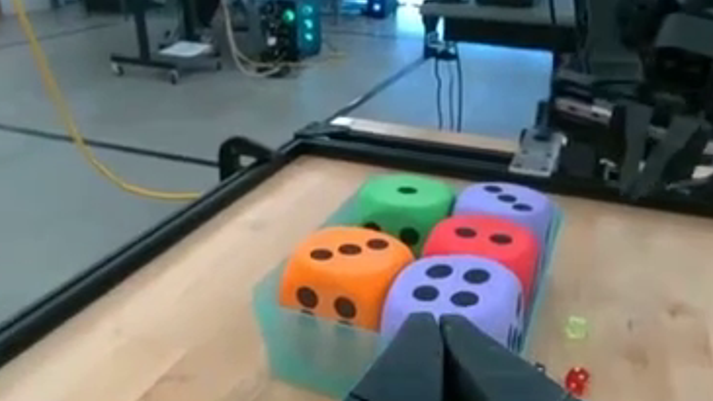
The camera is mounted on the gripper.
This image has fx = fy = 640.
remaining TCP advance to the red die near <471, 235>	357 mm
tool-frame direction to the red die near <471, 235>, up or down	down
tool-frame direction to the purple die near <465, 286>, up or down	down
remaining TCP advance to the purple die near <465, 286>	266 mm
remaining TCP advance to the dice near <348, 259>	310 mm
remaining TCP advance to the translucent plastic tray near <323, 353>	269 mm
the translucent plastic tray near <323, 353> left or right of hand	left
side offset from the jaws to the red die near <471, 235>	60 mm to the right
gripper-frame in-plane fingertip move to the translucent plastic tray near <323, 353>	48 mm to the left and 167 mm down
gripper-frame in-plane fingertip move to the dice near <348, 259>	32 mm to the left and 117 mm down
